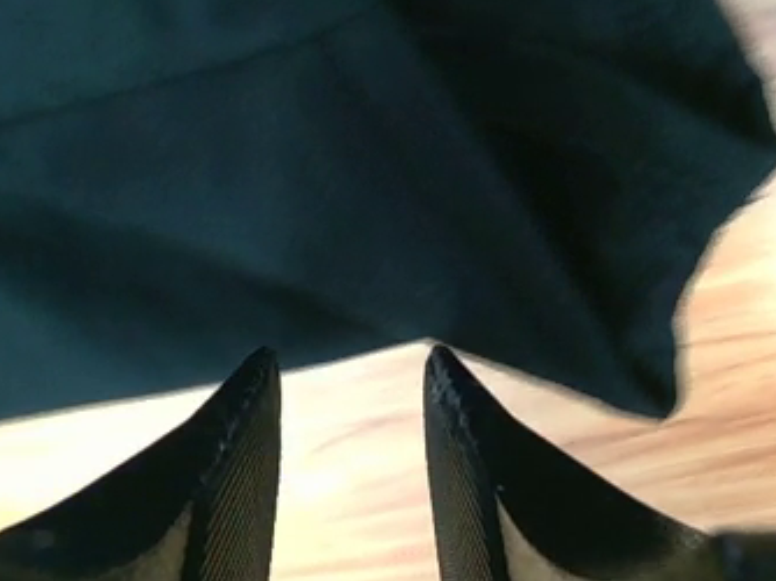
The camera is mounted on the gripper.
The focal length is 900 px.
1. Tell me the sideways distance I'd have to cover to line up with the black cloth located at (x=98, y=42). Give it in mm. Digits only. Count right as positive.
-37
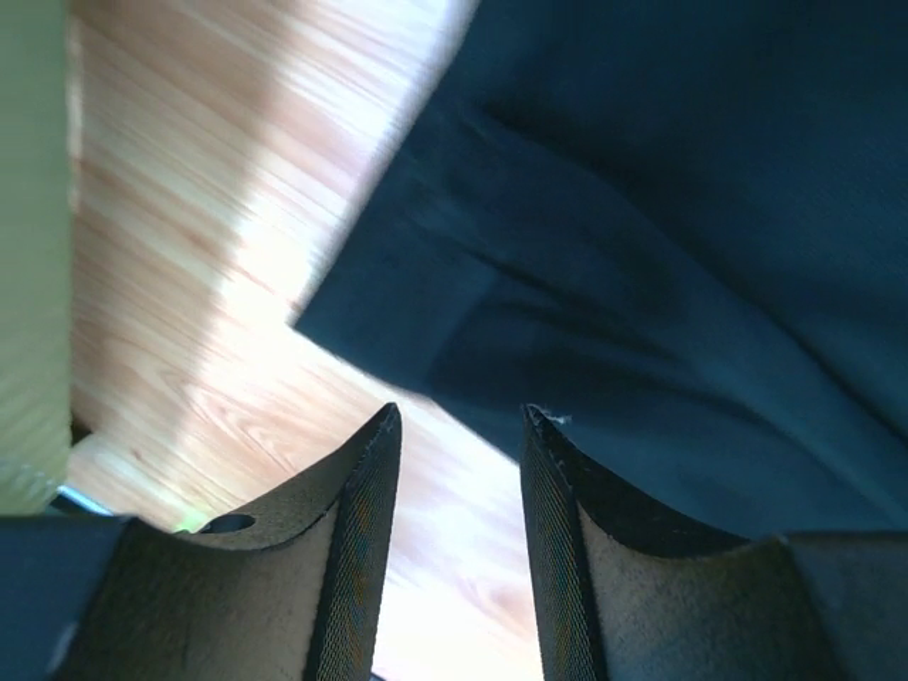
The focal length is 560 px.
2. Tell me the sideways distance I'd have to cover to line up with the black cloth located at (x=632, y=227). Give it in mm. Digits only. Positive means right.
44
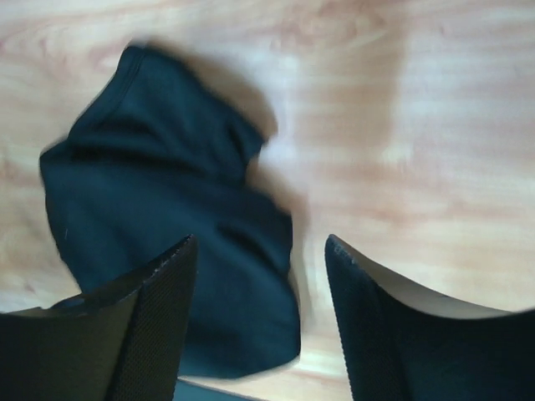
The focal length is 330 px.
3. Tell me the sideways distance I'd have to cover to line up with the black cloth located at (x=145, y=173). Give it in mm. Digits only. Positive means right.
-78
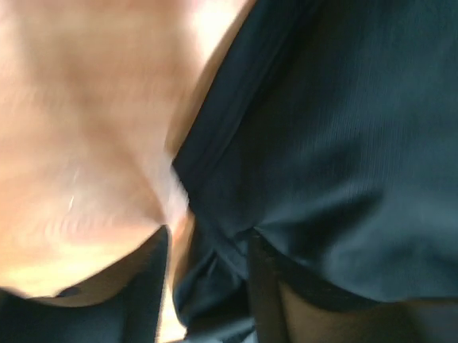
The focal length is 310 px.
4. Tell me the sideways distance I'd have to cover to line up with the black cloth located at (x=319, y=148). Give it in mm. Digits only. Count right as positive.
43
